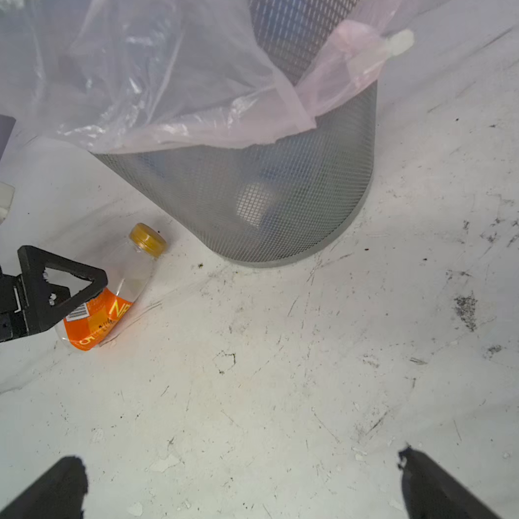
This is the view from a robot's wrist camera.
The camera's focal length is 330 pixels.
Fingertips: closer than 79 cm to the bottle at <91, 321>?
Answer:
yes
